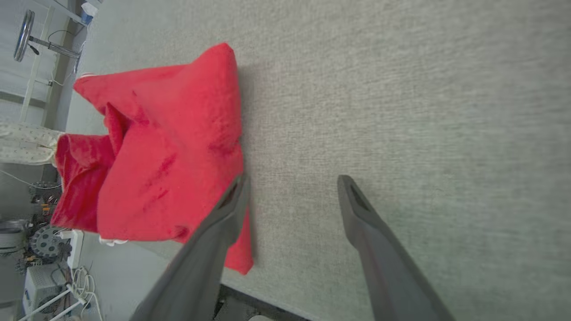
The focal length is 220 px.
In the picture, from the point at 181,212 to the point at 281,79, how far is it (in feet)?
0.36

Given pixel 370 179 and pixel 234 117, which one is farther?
pixel 234 117

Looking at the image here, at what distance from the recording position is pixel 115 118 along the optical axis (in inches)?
7.13

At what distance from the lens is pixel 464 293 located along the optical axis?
8.9cm

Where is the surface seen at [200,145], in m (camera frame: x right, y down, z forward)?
(-0.051, -0.008, 0.131)

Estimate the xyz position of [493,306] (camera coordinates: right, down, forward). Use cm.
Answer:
(8.5, 6.1, 8.4)

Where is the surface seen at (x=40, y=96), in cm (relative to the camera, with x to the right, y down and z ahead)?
(-254.5, -63.8, 214.3)

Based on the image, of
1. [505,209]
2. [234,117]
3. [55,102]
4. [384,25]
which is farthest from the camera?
[55,102]

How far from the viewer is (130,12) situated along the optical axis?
28.4cm

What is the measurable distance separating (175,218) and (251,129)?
81 millimetres

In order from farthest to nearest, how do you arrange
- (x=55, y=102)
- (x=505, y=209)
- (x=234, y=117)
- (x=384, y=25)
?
1. (x=55, y=102)
2. (x=234, y=117)
3. (x=384, y=25)
4. (x=505, y=209)

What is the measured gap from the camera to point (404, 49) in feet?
0.34

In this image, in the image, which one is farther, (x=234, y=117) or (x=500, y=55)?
(x=234, y=117)

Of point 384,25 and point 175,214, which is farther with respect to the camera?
point 175,214

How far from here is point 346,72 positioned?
4.62 inches

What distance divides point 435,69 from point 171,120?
14.5cm

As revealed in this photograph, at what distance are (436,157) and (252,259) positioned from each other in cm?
12.6

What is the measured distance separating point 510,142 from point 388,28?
0.241 feet

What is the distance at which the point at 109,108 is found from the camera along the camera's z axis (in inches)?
7.05

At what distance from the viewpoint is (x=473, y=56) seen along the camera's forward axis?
8.9cm

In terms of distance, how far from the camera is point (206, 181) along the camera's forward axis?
13.3cm

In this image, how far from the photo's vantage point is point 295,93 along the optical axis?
0.436 feet

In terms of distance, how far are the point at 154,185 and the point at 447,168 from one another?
17.9 centimetres
